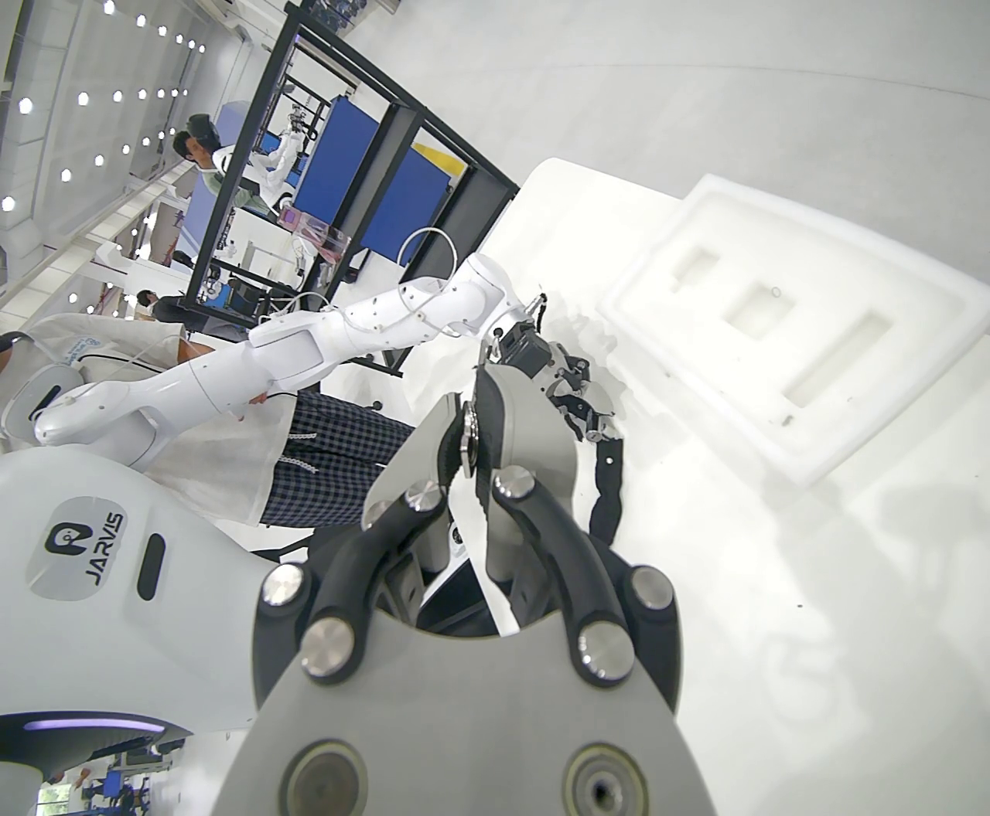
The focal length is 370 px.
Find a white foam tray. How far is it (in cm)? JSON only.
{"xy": [809, 327], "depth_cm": 32.6}
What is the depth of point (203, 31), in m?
4.56
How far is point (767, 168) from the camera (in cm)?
99.8
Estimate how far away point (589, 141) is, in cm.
156.5
